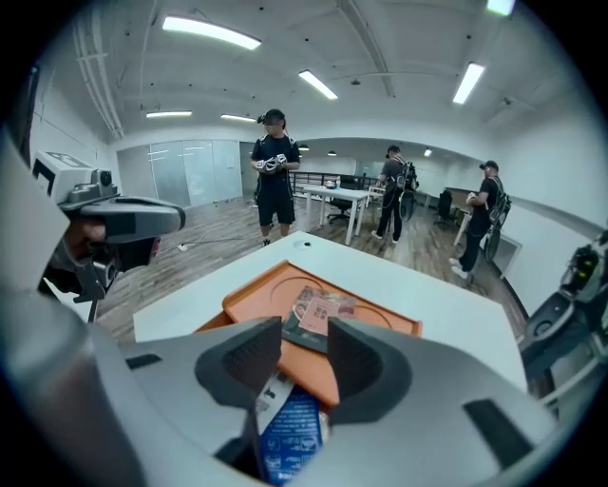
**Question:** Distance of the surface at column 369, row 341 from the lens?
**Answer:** ~6.3 centimeters

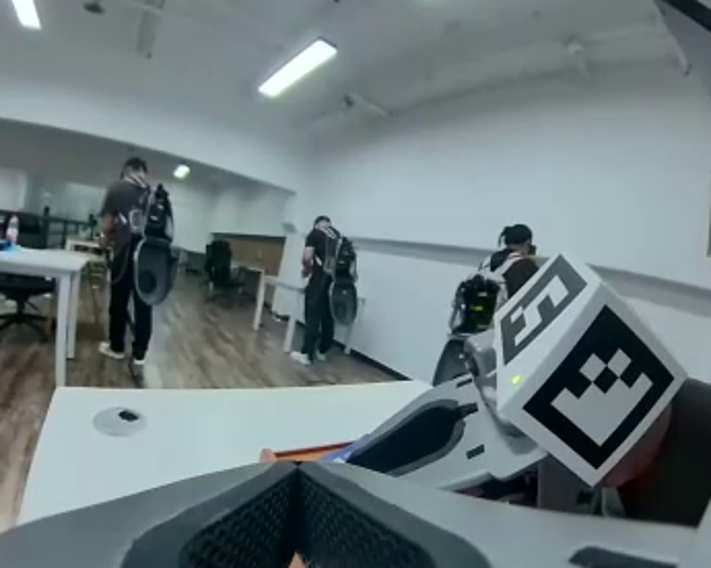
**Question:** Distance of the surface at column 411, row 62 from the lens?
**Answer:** ~287.0 centimeters

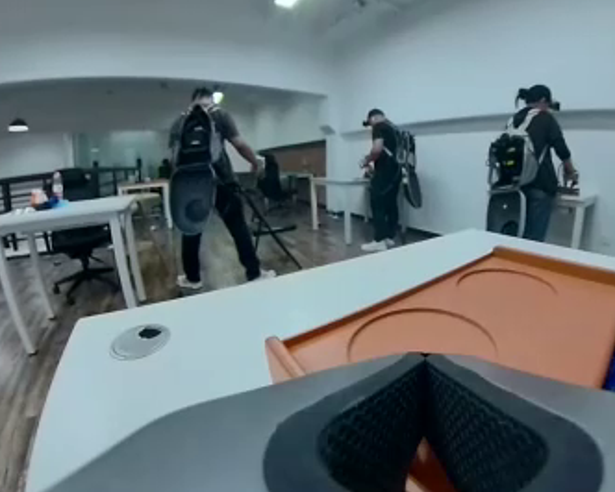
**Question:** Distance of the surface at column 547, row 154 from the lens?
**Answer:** ~122.0 centimeters

